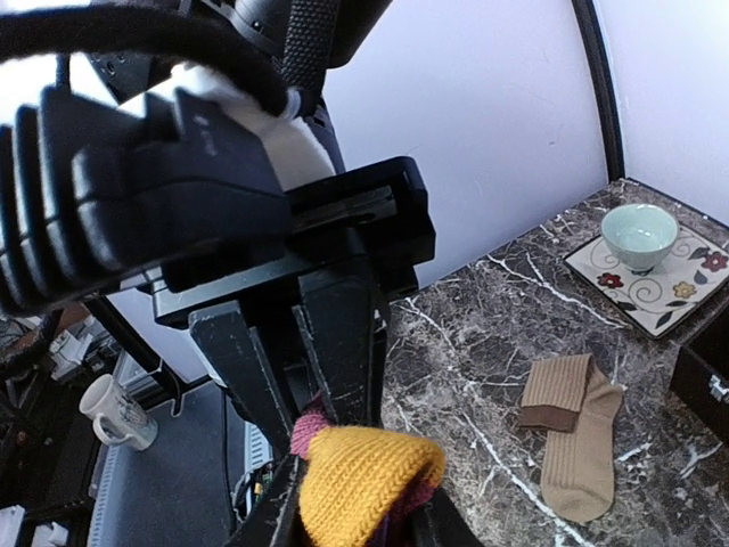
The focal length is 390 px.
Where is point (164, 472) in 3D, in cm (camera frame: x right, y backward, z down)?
(-32.0, -55.1, 33.6)

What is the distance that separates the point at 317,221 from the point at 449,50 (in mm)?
565

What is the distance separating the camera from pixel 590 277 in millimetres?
487

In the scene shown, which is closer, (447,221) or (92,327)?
(447,221)

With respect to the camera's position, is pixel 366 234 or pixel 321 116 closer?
pixel 366 234

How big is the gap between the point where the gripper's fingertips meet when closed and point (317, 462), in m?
0.02

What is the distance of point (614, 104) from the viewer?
59.4 centimetres

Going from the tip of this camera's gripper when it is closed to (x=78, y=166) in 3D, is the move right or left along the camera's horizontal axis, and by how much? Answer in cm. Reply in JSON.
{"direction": "left", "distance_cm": 3.1}

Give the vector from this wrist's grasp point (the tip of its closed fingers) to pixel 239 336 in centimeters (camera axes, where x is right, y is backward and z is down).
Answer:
(-3.3, -1.5, -3.4)

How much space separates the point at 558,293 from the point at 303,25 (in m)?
0.53

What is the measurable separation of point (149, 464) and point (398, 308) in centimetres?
53.0

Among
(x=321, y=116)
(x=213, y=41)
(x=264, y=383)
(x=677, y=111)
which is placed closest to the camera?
(x=213, y=41)

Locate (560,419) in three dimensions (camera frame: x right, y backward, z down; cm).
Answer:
(22.6, -36.4, 15.9)

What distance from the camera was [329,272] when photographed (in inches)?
4.15

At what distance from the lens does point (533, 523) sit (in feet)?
0.98

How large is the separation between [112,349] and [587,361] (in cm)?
118.8

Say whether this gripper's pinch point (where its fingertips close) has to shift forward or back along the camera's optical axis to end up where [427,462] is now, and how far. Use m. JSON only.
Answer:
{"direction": "back", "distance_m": 0.025}

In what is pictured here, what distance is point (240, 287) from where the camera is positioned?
0.11m

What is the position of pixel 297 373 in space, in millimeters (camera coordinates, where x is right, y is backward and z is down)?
(-20, -135, 35)

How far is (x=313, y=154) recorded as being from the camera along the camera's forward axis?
102 millimetres

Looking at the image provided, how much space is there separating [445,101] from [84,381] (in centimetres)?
128.0

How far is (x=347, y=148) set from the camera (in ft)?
1.89

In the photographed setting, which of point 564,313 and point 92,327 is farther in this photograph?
point 92,327

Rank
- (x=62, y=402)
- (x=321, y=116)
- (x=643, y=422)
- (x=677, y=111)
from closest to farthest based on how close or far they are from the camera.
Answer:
(x=321, y=116)
(x=643, y=422)
(x=677, y=111)
(x=62, y=402)

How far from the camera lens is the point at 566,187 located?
687mm

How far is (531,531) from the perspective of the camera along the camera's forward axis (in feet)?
0.97

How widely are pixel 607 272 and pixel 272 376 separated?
0.54m
